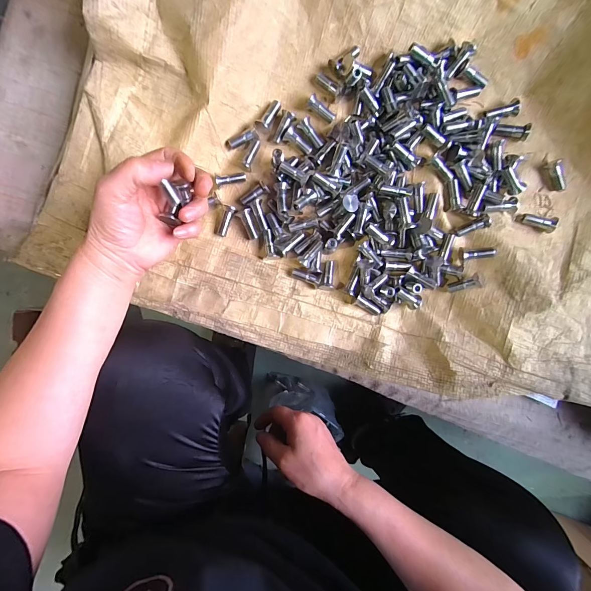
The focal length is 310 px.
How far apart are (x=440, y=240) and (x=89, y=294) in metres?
0.362

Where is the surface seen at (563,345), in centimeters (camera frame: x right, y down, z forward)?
(29.2, 5.5, 33.9)

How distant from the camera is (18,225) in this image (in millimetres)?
363

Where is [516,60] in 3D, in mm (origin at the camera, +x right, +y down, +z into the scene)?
(253, -269, 356)

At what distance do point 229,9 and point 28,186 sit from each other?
0.300 m

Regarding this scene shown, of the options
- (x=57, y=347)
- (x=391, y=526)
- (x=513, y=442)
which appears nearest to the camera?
(x=57, y=347)

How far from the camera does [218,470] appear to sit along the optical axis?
1.250ft

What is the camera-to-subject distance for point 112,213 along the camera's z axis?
238 millimetres

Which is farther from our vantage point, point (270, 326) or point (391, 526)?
point (270, 326)

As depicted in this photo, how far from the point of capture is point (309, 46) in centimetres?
35.2

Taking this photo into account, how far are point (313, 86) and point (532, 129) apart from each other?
26.4 centimetres

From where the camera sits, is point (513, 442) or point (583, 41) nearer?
point (583, 41)

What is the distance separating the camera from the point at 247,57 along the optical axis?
333 millimetres

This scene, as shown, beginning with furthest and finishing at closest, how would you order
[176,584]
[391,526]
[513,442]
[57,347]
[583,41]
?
[513,442], [583,41], [391,526], [57,347], [176,584]

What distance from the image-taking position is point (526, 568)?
0.321m

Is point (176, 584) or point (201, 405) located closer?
point (176, 584)

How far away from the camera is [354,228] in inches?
14.15

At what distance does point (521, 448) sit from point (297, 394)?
389mm

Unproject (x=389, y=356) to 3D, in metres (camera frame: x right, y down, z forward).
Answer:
(0.109, 0.071, 0.360)

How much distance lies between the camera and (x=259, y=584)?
0.710ft

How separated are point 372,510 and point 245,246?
11.82 inches

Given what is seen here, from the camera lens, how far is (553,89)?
35.1 centimetres

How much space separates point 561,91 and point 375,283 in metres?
0.295
